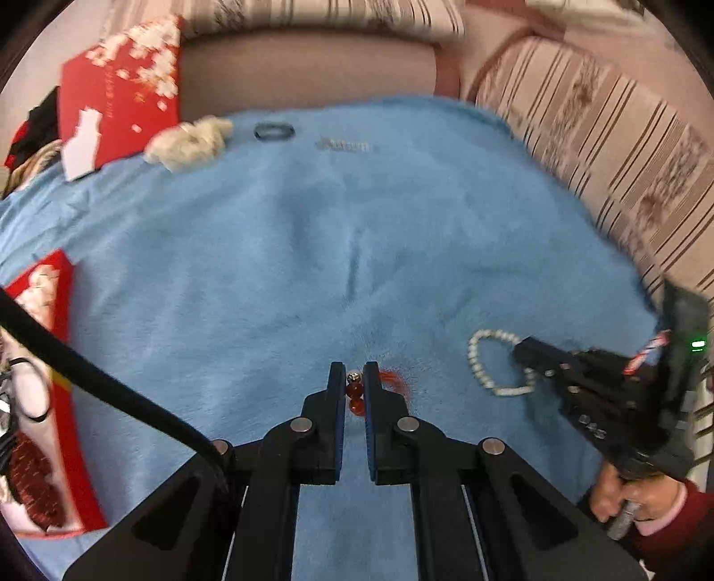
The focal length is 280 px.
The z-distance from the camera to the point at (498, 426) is 16 cm.
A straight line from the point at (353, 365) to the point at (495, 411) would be 11 cm long.
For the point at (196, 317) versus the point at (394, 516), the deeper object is the point at (196, 317).
